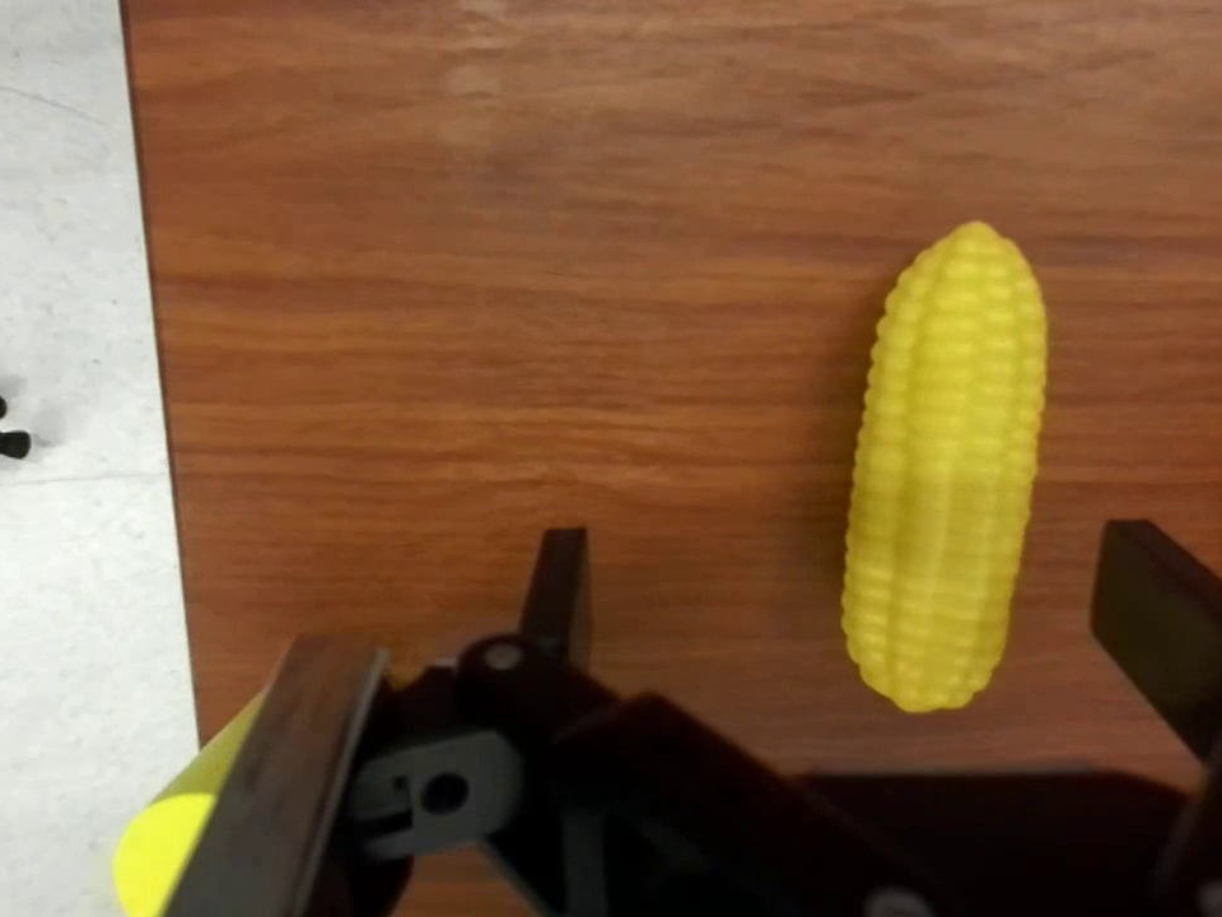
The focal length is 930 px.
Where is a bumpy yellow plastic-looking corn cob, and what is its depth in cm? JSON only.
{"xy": [960, 354], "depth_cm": 16.4}
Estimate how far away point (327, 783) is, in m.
0.091
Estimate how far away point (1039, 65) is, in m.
0.189
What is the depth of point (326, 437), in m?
0.210
